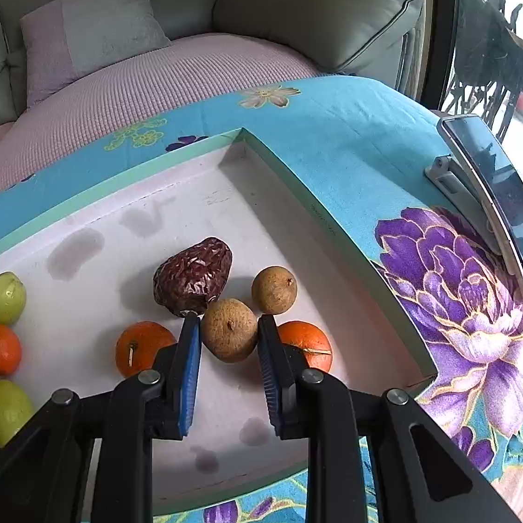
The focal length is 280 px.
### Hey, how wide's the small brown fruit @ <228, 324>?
About 2.2 centimetres.

